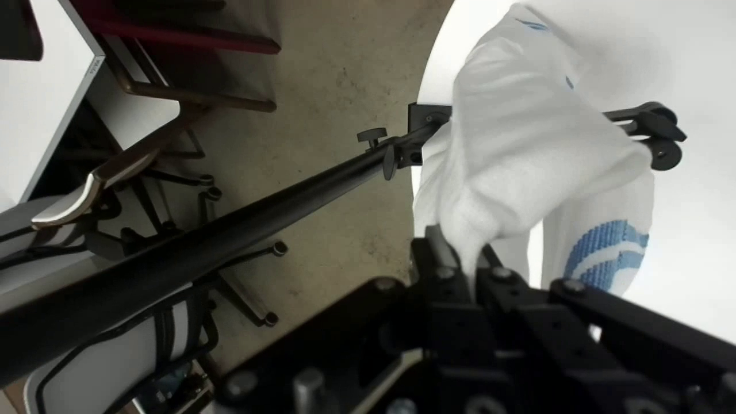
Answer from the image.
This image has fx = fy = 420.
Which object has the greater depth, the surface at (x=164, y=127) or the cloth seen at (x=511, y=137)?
the surface at (x=164, y=127)
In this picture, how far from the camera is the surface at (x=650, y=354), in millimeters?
103 millimeters
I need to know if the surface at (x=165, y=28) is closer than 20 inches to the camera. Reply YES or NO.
NO
